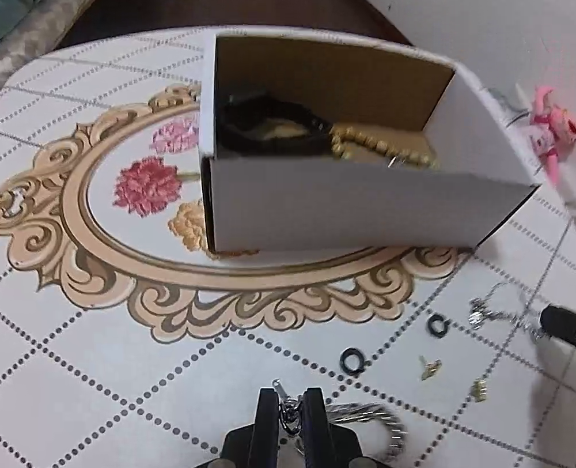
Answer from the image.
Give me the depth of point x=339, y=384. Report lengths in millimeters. approximately 160 mm
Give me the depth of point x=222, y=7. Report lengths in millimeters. approximately 1428 mm
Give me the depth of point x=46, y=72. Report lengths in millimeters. approximately 282 mm
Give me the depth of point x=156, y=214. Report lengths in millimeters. approximately 199 mm
